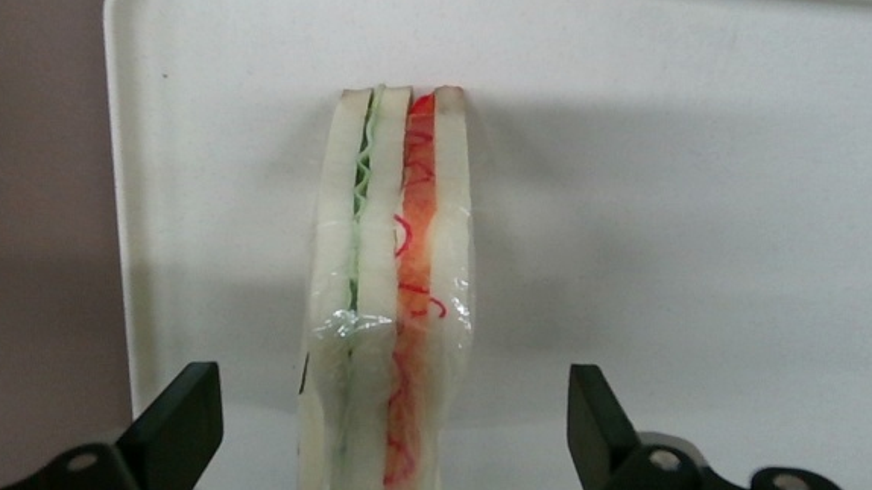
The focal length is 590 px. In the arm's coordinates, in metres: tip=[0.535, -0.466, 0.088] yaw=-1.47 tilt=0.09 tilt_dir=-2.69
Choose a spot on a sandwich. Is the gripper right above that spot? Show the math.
Sandwich: pixel (391, 313)
Spot straight below the gripper: (399, 372)
Gap right in the picture ~ -0.002 m
Gap up in the picture ~ 0.023 m
Picture right, in the arm's axes = (cos(yaw), sin(yaw)) = (cos(-1.47), sin(-1.47)) = (0.101, -0.995)
Picture up, in the arm's axes = (-sin(yaw), cos(yaw)) = (0.995, 0.101)
Move = gap right * picture right + gap up * picture up = -0.002 * (0.101, -0.995) + 0.023 * (0.995, 0.101) = (0.023, 0.004) m
Goal = tip + move = (0.535, -0.466) + (0.023, 0.004) = (0.558, -0.462) m
Distance to move = sqrt(0.023**2 + 0.004**2) = 0.023 m
Lined up (within 0.02 m)? 0.023 >= 0.02, so no
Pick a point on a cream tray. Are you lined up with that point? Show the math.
Cream tray: pixel (682, 193)
Spot straight below the gripper: (399, 372)
Gap right in the picture ~ 0.114 m
Gap up in the picture ~ 0.027 m
Picture right, in the arm's axes = (cos(yaw), sin(yaw)) = (cos(-1.47), sin(-1.47)) = (0.101, -0.995)
Picture up, in the arm's axes = (-sin(yaw), cos(yaw)) = (0.995, 0.101)
Move = gap right * picture right + gap up * picture up = 0.114 * (0.101, -0.995) + 0.027 * (0.995, 0.101) = (0.038, -0.111) m
Goal = tip + move = (0.535, -0.466) + (0.038, -0.111) = (0.573, -0.577) m
Distance to move = sqrt(0.038**2 + (-0.111)**2) = 0.117 m
Lined up (within 0.02 m)? 0.117 >= 0.02, so no
